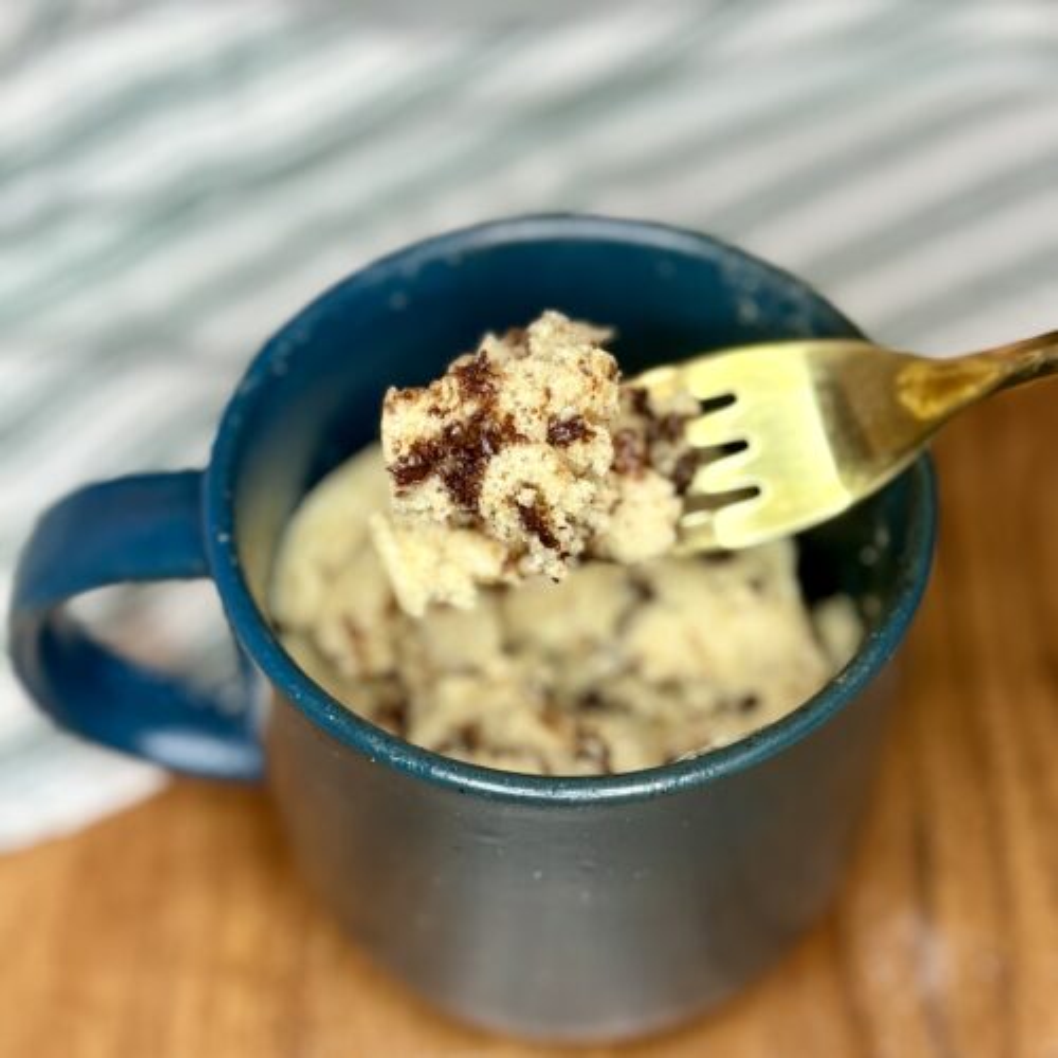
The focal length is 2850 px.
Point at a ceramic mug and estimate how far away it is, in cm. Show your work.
Pixel: (430, 819)
Edges: (240, 388), (773, 959)
Size in pixels = √((773 - 240)² + (959 - 388)²) = 781 px
Physical size ≈ 9.5 cm
Distance from the camera = focal length × physical size / size in pixels = 2850 × 9.5 / 781 = 34.7 cm
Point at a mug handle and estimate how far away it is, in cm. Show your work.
Pixel: (96, 673)
Edges: (79, 489), (172, 769)
Size in pixels = √((172 - 79)² + (769 - 489)²) = 295 px
Physical size ≈ 3.7 cm
Distance from the camera = focal length × physical size / size in pixels = 2850 × 3.7 / 295 = 35.7 cm
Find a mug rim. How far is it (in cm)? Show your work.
Pixel: (477, 773)
Edges: (210, 468), (896, 646)
Size in pixels = √((896 - 210)² + (646 - 468)²) = 709 px
Physical size ≈ 8.0 cm
Distance from the camera = focal length × physical size / size in pixels = 2850 × 8.0 / 709 = 32.2 cm
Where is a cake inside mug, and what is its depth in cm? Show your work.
Pixel: (542, 574)
Edges: (305, 498), (834, 671)
Size in pixels = √((834 - 305)² + (671 - 498)²) = 557 px
Physical size ≈ 6.9 cm
Distance from the camera = focal length × physical size / size in pixels = 2850 × 6.9 / 557 = 35.3 cm
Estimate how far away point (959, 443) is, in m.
0.424
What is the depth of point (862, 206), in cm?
42.7
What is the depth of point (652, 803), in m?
0.315
